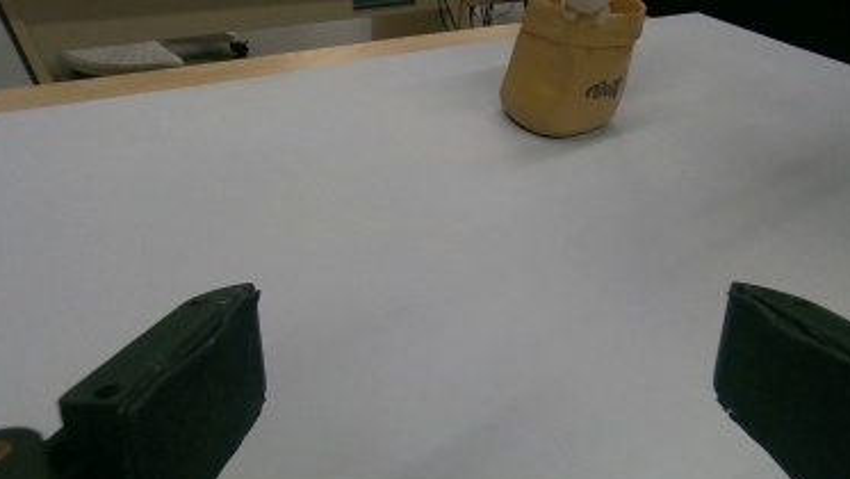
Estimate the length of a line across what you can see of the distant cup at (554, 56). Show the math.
Real span ≈ 7.4 cm
Endpoints: (515, 45), (624, 78)
Apparent span = √((624 − 515)² + (78 − 45)²) = 114 px
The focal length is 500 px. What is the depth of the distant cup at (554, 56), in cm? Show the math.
Depth = focal length × real span ÷ apparent span = 500 × 7.4 ÷ 114 = 32.5 cm
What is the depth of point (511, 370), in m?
0.189
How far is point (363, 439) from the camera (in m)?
0.164
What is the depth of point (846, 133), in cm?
37.8
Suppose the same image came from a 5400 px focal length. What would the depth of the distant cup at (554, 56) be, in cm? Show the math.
Depth = focal length × real span ÷ apparent span = 5400 × 7.4 ÷ 114 = 350.5 cm
